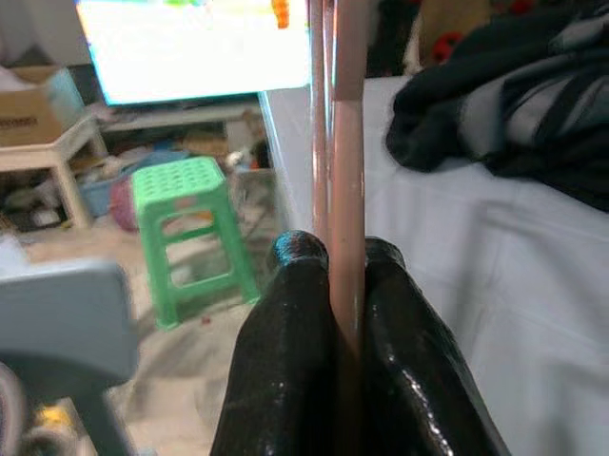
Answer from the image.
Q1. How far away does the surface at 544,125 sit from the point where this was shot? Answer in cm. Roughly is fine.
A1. 34

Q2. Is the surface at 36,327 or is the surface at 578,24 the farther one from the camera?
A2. surface at 36,327

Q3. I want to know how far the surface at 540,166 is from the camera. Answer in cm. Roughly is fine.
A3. 35

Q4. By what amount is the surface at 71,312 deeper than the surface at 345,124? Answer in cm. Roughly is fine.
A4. 37

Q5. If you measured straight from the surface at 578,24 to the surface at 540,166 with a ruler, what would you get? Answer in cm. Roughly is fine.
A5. 15

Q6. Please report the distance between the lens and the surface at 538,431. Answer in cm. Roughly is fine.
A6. 17

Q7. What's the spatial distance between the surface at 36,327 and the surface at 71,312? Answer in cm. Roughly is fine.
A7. 4

